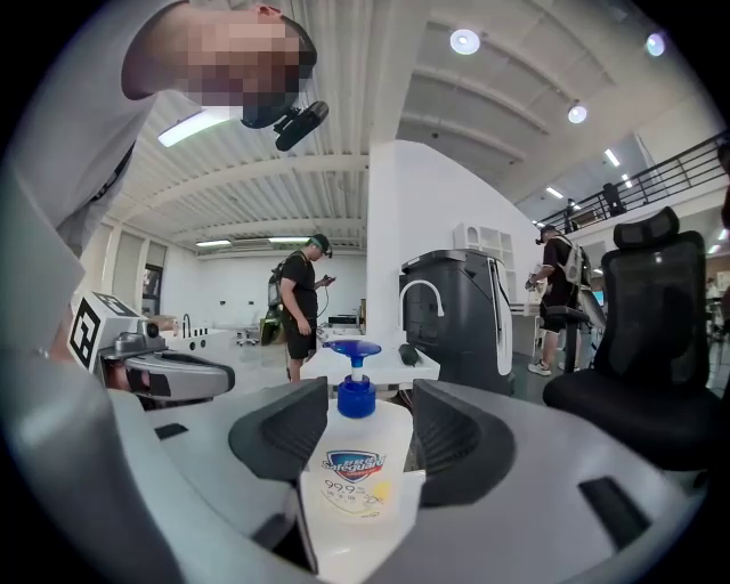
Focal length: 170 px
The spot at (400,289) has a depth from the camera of 1.34 meters.
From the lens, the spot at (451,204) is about 2.34 meters away.
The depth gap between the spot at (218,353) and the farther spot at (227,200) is 0.33 meters.
